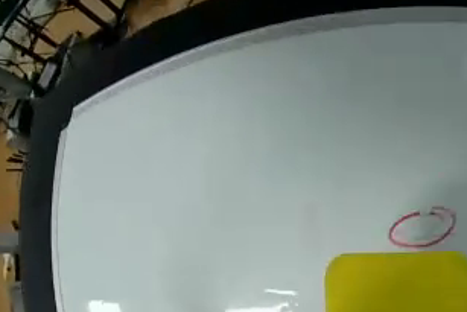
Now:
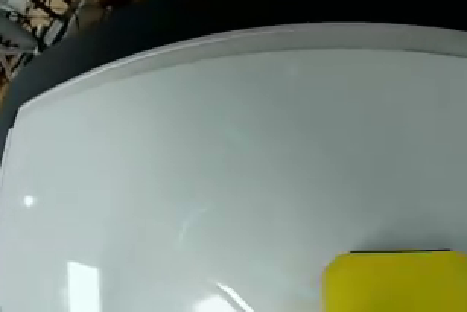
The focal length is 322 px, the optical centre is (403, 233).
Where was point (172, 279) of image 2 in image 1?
[304, 182]
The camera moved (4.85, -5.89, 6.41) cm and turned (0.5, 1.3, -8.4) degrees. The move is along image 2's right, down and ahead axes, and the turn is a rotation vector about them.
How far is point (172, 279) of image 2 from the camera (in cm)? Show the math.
Same point in image 1: (304, 182)
Lens distortion: too large to triangulate
Depth ≈ 12.0 cm
